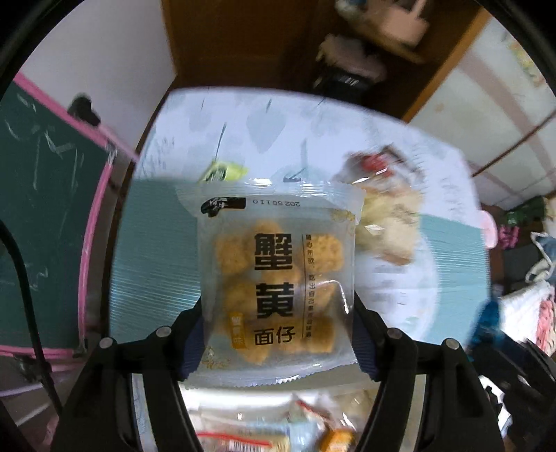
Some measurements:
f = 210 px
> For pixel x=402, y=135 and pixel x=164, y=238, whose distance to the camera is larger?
Pixel x=402, y=135
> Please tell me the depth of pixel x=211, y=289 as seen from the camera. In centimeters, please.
8.8 centimeters
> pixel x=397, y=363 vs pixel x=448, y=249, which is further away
Pixel x=448, y=249
